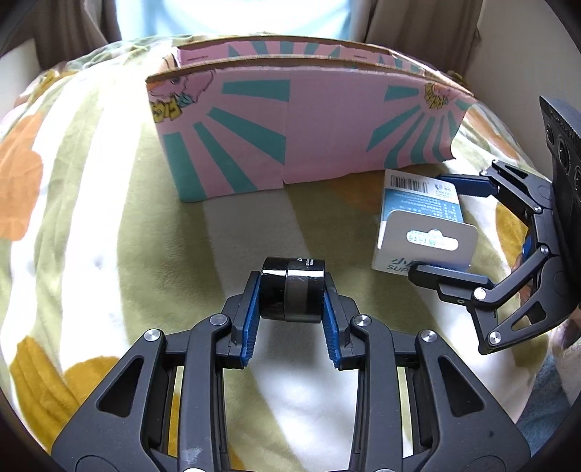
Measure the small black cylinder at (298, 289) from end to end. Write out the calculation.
True span ≈ 3.1 cm
Edges: (259, 287), (324, 291)
Apparent span = sqrt((324 - 259)^2 + (291 - 287)^2) = 65 px
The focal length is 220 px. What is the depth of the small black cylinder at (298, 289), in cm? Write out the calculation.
Depth = focal length * true span / apparent span = 220 * 3.1 / 65 = 10.5 cm
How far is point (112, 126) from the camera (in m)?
0.195
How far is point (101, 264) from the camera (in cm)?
12.2
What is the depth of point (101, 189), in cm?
15.5
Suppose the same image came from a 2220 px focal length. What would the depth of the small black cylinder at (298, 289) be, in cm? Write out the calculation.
Depth = focal length * true span / apparent span = 2220 * 3.1 / 65 = 105.9 cm
